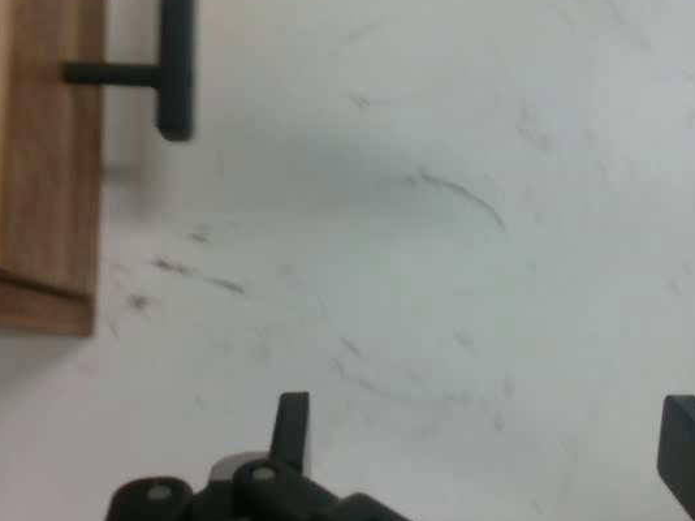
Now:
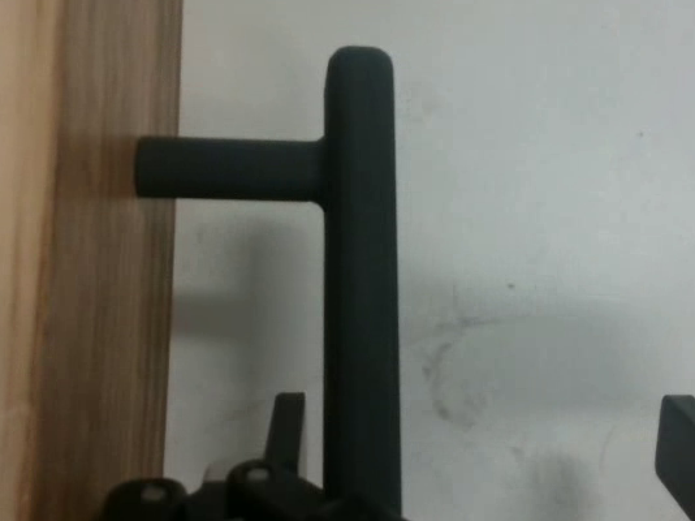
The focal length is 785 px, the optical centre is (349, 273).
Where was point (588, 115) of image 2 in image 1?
out of view
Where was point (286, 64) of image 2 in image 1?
out of view
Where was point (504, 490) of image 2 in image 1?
[599, 37]
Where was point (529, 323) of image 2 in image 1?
out of view
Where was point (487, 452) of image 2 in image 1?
[590, 18]
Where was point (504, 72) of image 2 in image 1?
out of view
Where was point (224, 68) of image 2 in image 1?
out of view
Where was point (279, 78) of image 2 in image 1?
out of view
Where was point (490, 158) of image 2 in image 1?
out of view
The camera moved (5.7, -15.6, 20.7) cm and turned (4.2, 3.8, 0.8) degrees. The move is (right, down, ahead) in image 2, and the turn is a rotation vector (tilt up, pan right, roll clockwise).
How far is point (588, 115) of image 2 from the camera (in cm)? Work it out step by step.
Match in image 1: out of view, so can't triangulate
Estimated depth ≈ 25.2 cm
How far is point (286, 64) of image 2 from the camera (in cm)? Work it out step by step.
Match in image 1: out of view, so can't triangulate
Estimated depth ≈ 24.9 cm
